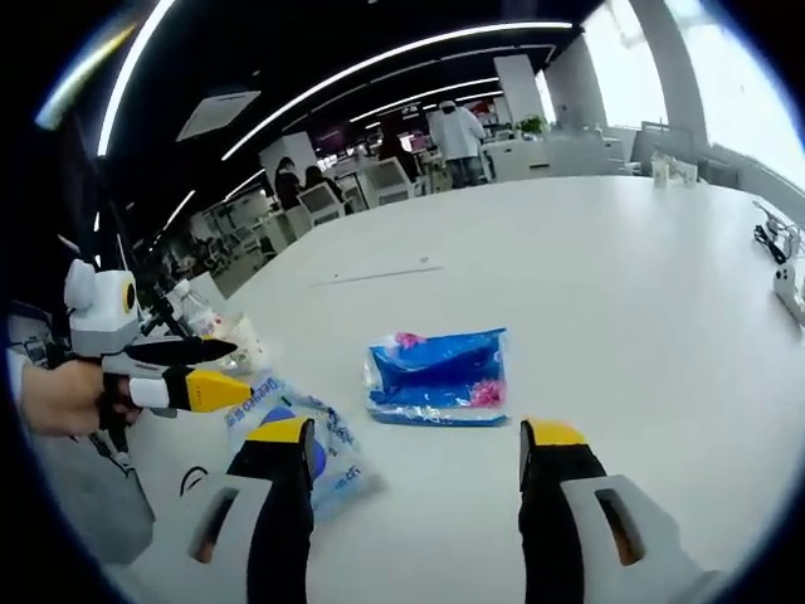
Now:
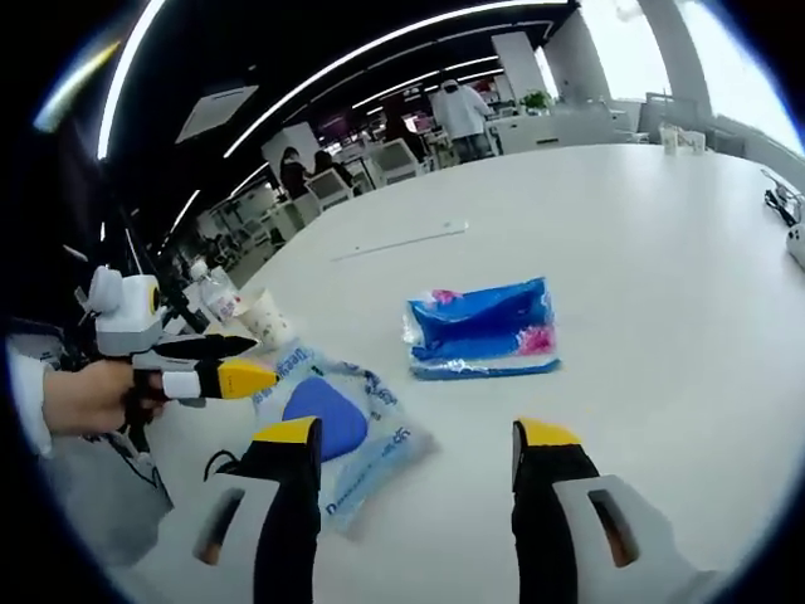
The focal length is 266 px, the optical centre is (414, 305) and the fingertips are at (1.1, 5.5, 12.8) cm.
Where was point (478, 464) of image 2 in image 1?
[424, 503]
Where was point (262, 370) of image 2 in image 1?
[233, 382]
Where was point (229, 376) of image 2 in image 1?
[198, 387]
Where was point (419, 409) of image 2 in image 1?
[373, 449]
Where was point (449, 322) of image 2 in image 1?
[406, 371]
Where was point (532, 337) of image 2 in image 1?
[485, 391]
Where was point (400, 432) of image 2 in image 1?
[352, 469]
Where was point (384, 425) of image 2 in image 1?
[339, 462]
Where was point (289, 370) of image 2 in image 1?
[261, 398]
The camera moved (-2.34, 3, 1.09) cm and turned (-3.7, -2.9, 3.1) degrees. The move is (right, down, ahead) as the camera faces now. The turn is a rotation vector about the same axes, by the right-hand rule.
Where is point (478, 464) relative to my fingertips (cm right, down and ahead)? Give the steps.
Same point in image 1: (424, 503)
Lens distortion: too large to triangulate
Depth ~ 15.2 cm
Right of the camera ~ 4.3 cm
Down from the camera ~ 10.8 cm
Offset = (right, down, depth) - fingertips = (4.3, 10.8, 15.2) - (1.1, 5.5, 12.8) = (3.2, 5.3, 2.4) cm
Between the fingers? no
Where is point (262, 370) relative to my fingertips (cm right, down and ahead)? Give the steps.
Same point in image 1: (233, 382)
Lens distortion: too large to triangulate
Depth ~ 17.4 cm
Right of the camera ~ -11.6 cm
Down from the camera ~ 5.0 cm
Offset = (right, down, depth) - fingertips = (-11.6, 5.0, 17.4) - (1.1, 5.5, 12.8) = (-12.7, -0.5, 4.6) cm
Between the fingers? no
